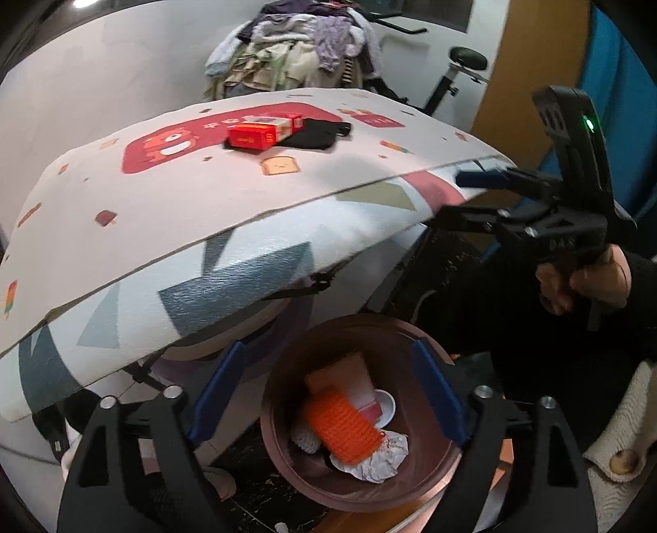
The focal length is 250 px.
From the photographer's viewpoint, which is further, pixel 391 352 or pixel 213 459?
pixel 213 459

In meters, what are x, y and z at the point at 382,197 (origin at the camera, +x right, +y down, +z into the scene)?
(0.057, -0.076, 0.246)

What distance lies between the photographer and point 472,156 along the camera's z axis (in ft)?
1.281

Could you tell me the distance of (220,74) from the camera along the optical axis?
78.3 centimetres

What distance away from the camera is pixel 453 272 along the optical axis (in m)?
0.901

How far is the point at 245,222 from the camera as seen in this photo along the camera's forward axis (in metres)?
0.196

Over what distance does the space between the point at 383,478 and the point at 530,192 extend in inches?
15.55

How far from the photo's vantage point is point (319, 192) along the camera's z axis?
0.762ft

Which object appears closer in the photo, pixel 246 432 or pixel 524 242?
pixel 524 242

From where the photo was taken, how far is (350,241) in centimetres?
20.8

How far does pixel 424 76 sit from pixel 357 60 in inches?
23.97

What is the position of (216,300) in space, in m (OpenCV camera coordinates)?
(-0.073, 0.019, 0.157)

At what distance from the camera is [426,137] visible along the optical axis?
40.4cm

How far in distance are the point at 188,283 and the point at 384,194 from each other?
202 millimetres

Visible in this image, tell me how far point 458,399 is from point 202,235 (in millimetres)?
195

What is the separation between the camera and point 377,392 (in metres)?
0.410

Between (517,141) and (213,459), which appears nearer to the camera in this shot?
(213,459)
